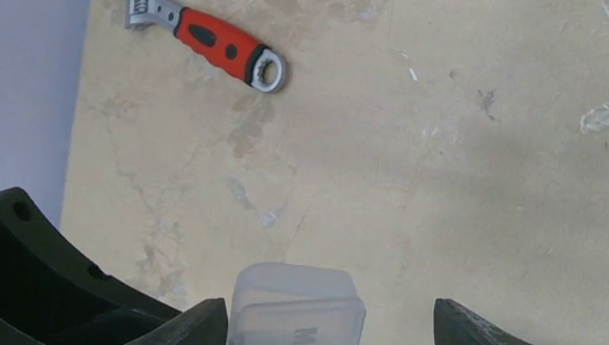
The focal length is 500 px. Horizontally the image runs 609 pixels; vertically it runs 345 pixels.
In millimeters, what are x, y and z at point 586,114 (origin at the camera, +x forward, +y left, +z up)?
(254, -148, 31)

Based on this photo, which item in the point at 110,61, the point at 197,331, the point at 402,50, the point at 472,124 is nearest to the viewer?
the point at 197,331

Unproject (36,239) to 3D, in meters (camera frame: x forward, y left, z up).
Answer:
(0.170, 0.088, -0.022)

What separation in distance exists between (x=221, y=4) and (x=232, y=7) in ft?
0.05

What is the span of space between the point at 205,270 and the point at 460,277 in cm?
23.6

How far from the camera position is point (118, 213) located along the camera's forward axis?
0.54 metres

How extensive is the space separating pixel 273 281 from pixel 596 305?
0.19 m

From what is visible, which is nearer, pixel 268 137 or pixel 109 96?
pixel 268 137

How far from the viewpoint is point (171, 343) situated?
100 millimetres

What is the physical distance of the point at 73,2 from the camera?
0.58 meters

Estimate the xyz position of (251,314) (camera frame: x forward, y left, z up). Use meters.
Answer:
(0.146, 0.015, -0.041)

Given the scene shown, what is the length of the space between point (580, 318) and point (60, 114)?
574 mm

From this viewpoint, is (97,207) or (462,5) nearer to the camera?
(462,5)

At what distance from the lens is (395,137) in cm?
32.8

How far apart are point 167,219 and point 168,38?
0.560 feet

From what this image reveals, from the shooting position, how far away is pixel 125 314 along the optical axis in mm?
171

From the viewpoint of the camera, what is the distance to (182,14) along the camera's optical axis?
1.463ft

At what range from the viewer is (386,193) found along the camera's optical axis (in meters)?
0.33

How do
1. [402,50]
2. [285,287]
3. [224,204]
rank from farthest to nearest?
[224,204], [402,50], [285,287]

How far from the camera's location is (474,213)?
293mm

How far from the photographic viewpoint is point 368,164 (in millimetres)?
341

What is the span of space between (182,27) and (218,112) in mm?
83

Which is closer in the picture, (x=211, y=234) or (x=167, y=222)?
(x=211, y=234)
